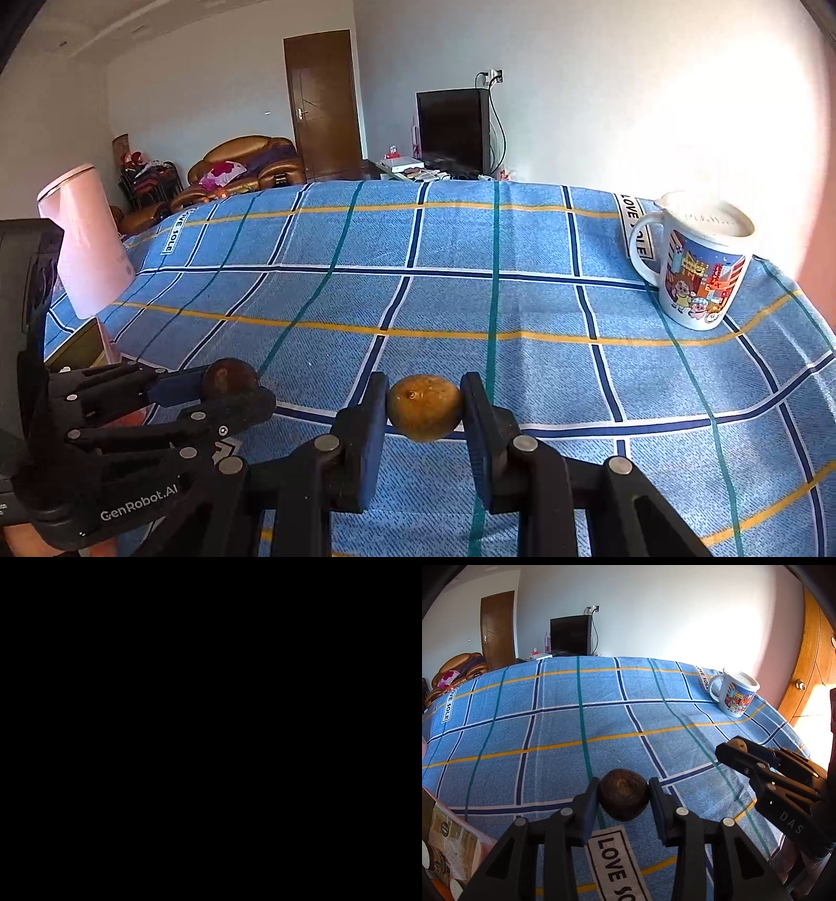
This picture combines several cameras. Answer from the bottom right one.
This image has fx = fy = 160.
please estimate depth for the dark brown fruit near column 623, row 794
Give it in metres. Format: JSON
Answer:
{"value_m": 0.101}
Confirm or deny: the dark brown fruit near column 623, row 794 is wider than 0.09m. Format: JSON
Answer:
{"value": false}
